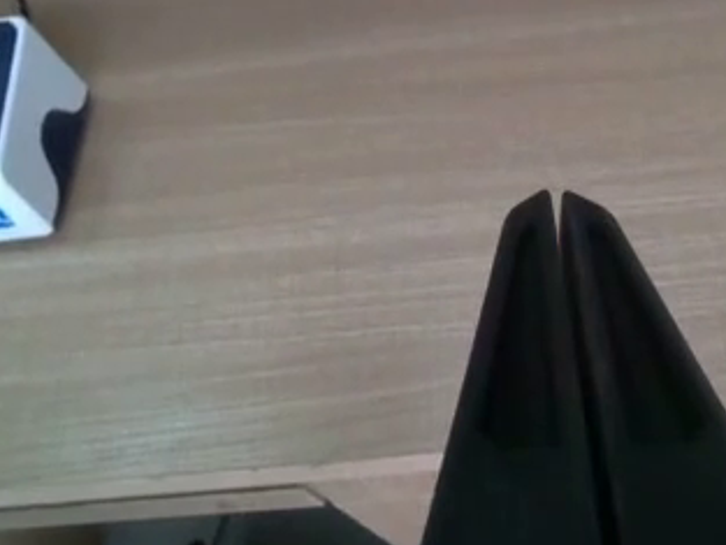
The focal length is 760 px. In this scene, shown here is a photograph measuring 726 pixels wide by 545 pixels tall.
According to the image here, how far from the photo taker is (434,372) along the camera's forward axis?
0.356 m

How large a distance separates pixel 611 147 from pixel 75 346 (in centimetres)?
29.0

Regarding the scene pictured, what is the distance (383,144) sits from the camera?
0.418 meters

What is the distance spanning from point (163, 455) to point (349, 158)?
0.175 metres

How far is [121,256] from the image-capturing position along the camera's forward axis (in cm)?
42.1

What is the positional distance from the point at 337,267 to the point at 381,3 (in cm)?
18.0

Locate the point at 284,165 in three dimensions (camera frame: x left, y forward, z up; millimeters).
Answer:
(41, 426, 59)

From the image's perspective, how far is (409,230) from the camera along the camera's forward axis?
15.41 inches

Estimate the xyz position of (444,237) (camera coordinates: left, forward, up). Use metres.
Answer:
(-0.042, 0.385, 0.018)

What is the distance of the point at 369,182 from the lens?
1.343 ft

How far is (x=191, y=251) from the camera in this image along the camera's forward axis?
413mm

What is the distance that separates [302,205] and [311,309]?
0.200 ft

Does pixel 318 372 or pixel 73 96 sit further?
pixel 73 96

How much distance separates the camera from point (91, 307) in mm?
411

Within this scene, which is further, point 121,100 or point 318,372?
point 121,100

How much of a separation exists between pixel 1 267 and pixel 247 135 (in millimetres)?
145

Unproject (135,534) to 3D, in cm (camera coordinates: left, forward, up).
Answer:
(29.2, 106.7, -34.5)

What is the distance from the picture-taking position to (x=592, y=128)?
15.53 inches

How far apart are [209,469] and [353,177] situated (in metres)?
0.163

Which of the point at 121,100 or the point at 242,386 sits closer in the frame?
the point at 242,386

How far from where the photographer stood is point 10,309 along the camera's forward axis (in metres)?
0.421
